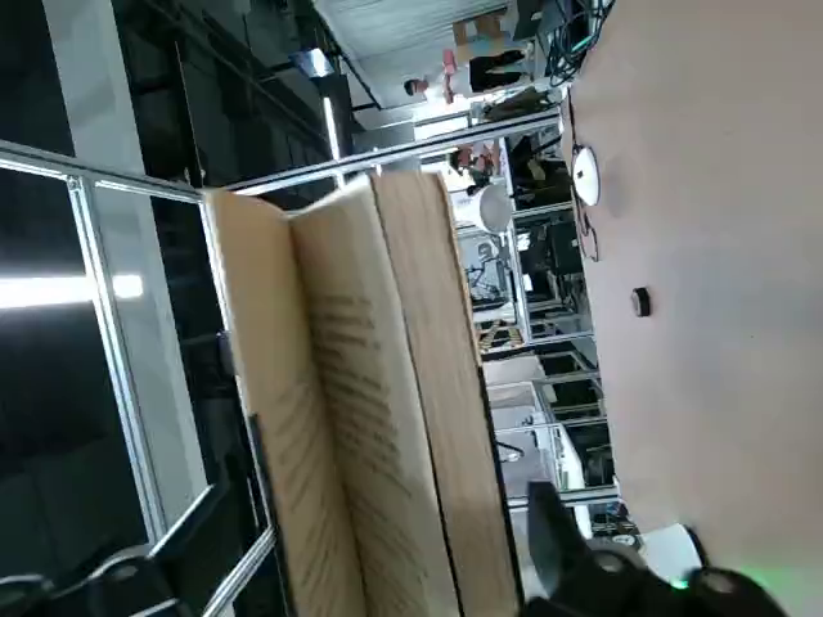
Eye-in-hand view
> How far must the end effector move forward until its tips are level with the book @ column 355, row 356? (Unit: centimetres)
Roughly 1.7 cm.
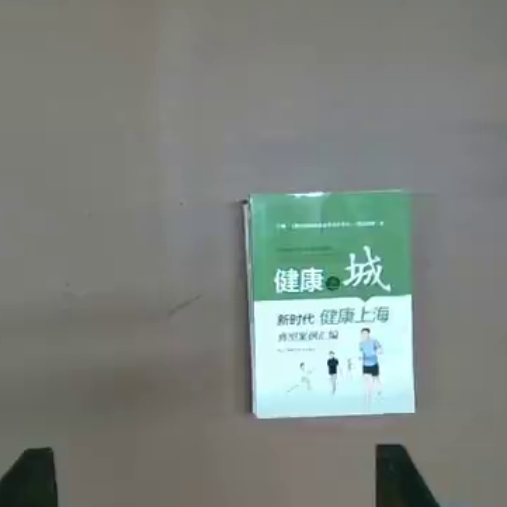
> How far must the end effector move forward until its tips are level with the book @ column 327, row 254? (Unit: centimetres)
Roughly 42.6 cm.
